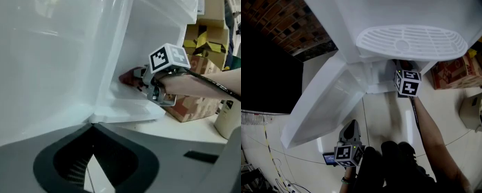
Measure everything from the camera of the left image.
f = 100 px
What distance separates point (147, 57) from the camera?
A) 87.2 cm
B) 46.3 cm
B
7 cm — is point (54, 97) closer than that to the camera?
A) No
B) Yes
A
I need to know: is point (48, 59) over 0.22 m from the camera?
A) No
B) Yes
A
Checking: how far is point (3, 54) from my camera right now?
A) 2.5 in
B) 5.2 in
A
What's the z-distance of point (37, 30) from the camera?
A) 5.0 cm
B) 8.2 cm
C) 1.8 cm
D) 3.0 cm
B
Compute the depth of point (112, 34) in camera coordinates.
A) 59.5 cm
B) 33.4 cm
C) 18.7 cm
C
